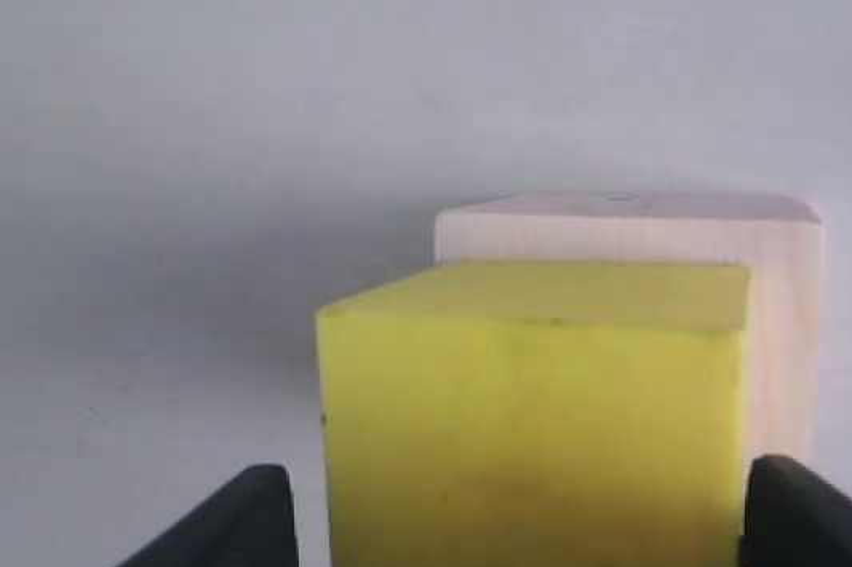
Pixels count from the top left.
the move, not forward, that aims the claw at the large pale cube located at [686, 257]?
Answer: Move 3.4 cm to the right and 2.8 cm up to align with the large pale cube located at [686, 257].
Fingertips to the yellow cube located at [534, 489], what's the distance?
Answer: I'd put it at 1.6 cm.
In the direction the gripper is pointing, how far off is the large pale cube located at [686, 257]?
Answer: 4.6 cm in the pointing direction.
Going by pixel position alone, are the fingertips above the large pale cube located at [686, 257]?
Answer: No.
